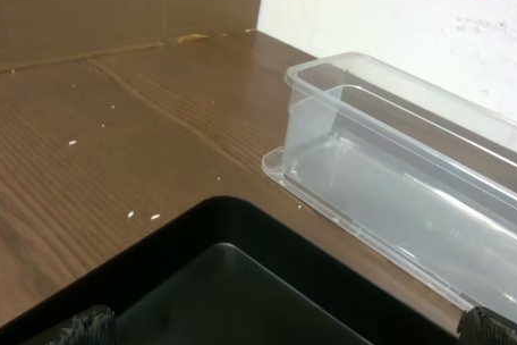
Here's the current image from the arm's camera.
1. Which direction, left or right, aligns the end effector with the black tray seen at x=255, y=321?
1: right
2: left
2
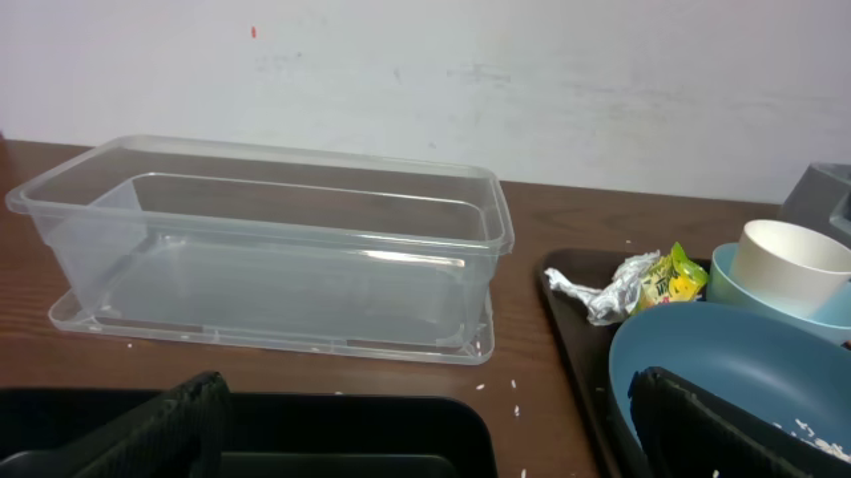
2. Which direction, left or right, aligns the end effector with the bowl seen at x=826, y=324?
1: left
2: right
2
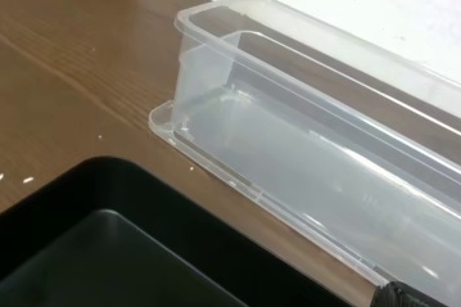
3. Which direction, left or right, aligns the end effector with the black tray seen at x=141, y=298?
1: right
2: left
2
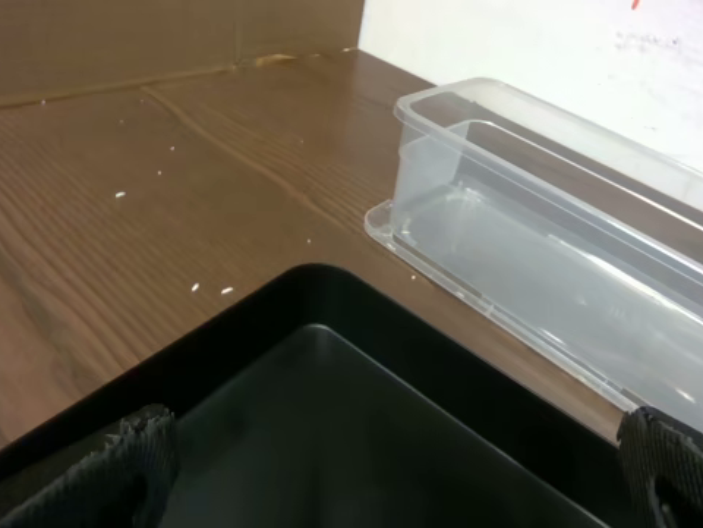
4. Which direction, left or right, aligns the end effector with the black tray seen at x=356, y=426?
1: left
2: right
1
